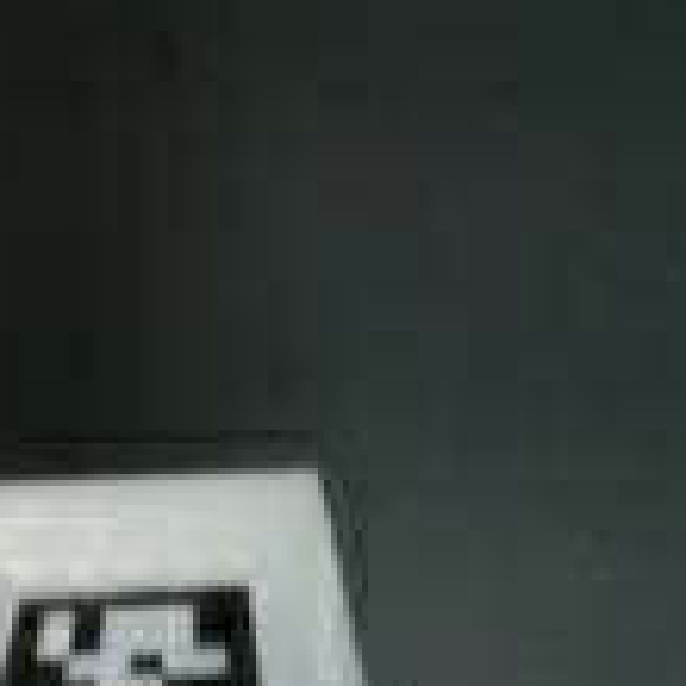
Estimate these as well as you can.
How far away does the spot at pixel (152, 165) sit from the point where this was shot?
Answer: Roughly 151 millimetres from the viewpoint.
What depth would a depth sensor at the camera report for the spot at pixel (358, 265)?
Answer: The spot at pixel (358, 265) sits about 158 millimetres away.
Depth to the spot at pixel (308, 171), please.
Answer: About 155 millimetres from the camera.
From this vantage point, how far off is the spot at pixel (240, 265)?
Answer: About 155 millimetres from the camera.
